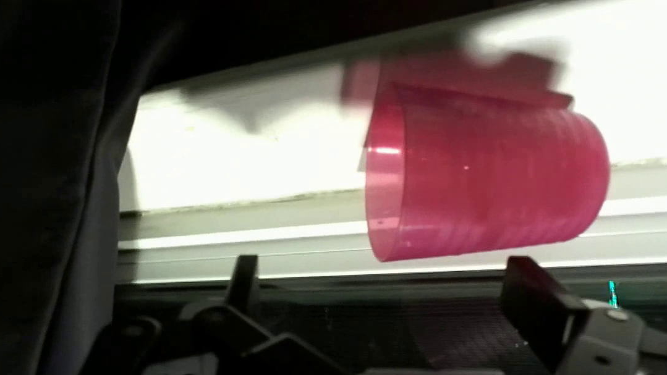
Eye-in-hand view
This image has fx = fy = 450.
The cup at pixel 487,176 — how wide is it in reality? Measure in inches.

2.5 in

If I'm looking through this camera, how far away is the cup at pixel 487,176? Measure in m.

0.173 m

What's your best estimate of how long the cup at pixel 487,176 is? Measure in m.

0.107 m

